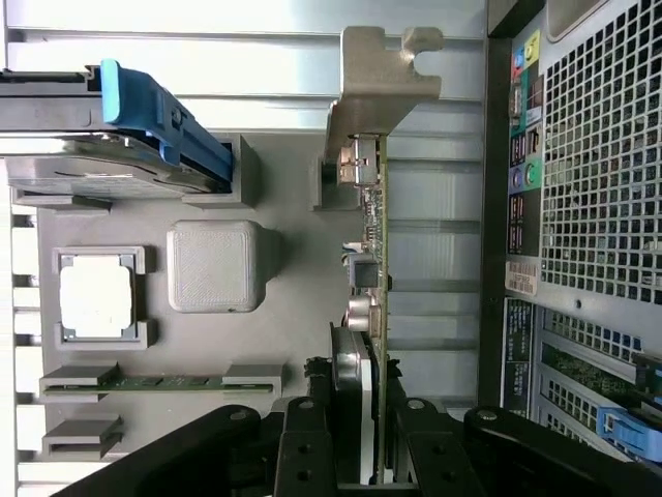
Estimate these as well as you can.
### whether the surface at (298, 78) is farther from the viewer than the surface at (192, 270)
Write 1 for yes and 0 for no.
1

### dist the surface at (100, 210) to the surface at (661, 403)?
around 11.6 in

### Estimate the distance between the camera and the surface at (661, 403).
around 5.3 in

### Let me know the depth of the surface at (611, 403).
around 7.0 in

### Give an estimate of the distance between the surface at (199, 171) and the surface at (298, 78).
around 4.7 in

